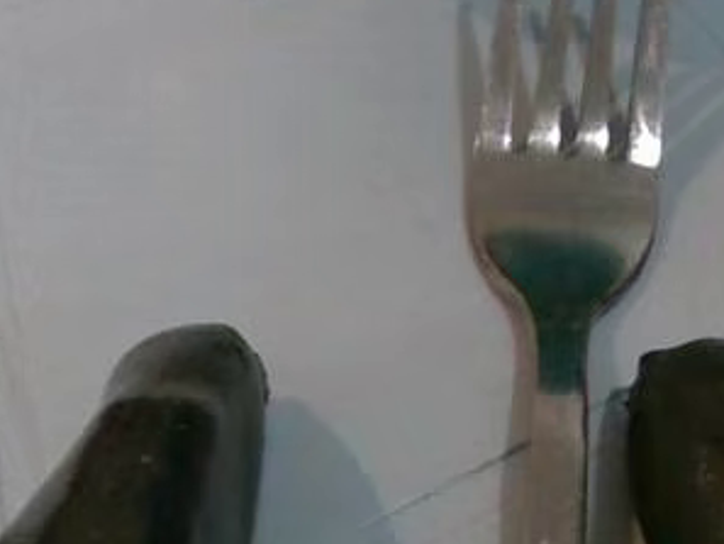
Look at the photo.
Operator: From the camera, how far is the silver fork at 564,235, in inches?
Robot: ~4.8 inches.
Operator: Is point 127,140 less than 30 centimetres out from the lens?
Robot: Yes.
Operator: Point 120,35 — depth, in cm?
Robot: ~15.3 centimetres.
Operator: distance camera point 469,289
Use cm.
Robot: ~11.7 centimetres.
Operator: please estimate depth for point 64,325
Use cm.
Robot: ~11.4 centimetres.
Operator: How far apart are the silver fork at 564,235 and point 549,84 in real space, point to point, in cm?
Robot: ~2.6 centimetres.
